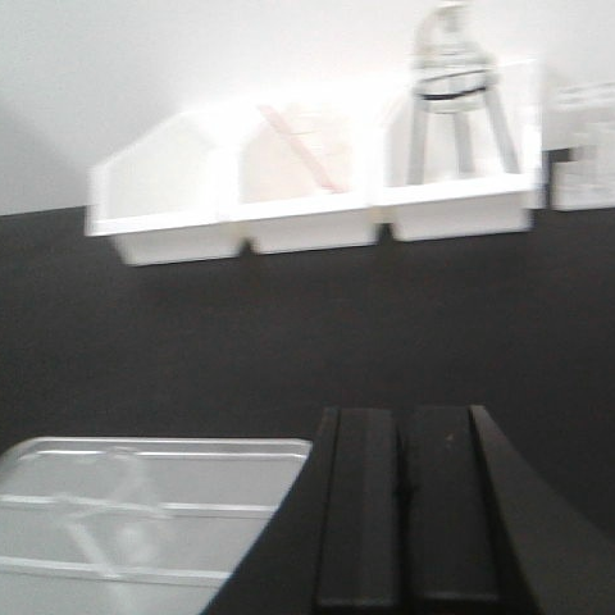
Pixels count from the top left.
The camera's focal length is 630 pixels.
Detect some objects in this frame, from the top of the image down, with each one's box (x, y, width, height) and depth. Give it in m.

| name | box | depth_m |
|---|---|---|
| white plastic bin | [372, 60, 169, 181] | 0.593 |
| white plastic bin | [222, 83, 156, 171] | 0.740 |
| white plastic bin | [86, 106, 174, 159] | 0.755 |

